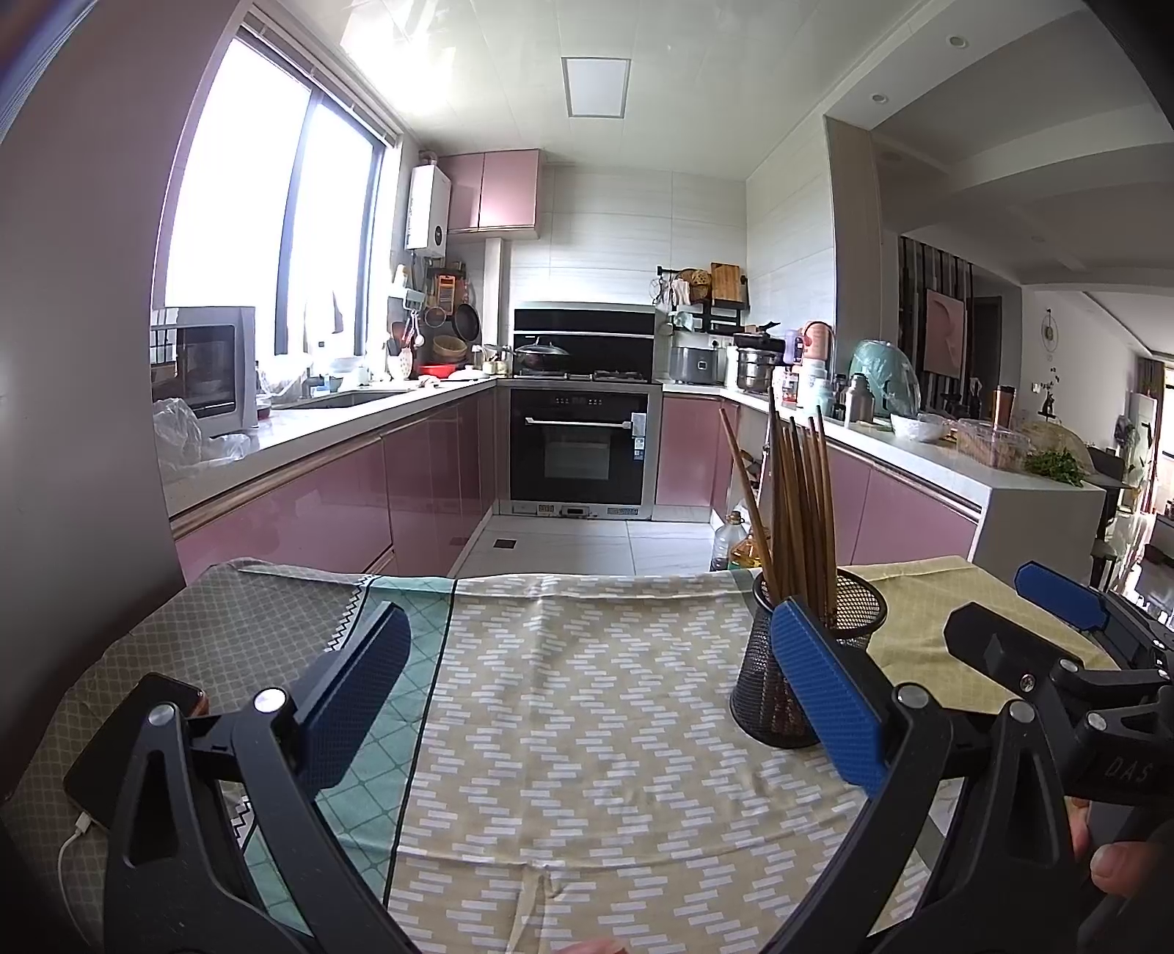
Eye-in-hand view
**Please check if the oven at pixel 585,442's width goes beyond 23 in. Reply YES or NO.**
YES.

**Tell me the distance from the viewpoint to the stick at pixel 772,591. [inches]**
10.2

**What distance is the yellow cloth at pixel 923,591 from the camera at (inches)?**
15.5

